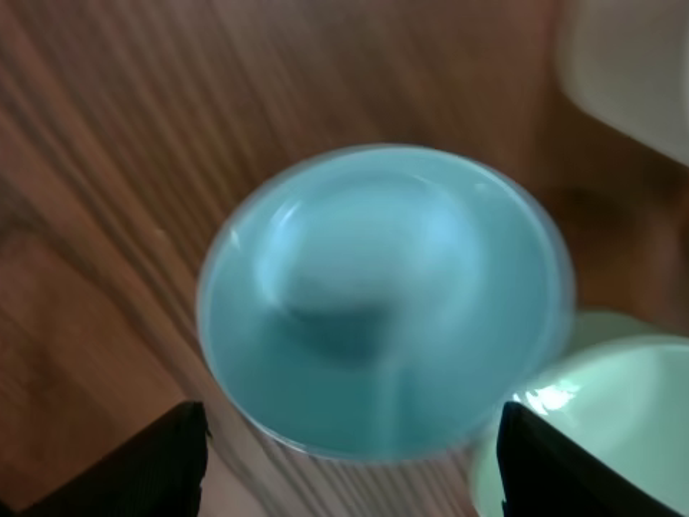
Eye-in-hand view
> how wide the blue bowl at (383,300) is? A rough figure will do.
128 mm.
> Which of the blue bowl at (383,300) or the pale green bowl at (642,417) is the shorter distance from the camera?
The blue bowl.
